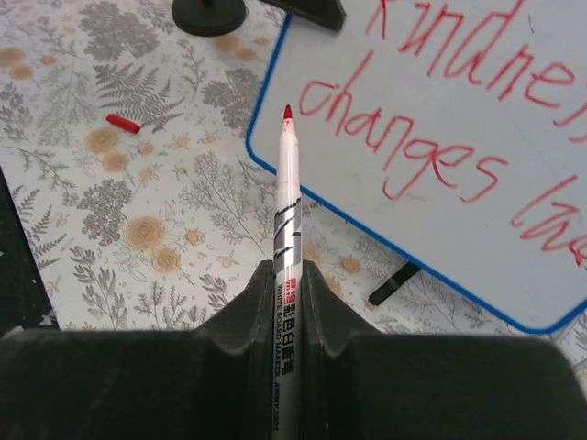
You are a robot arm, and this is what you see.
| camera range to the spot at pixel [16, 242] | 381 millimetres |
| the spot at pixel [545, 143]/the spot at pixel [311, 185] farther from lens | The spot at pixel [311, 185] |
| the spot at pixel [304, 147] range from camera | 300 millimetres |
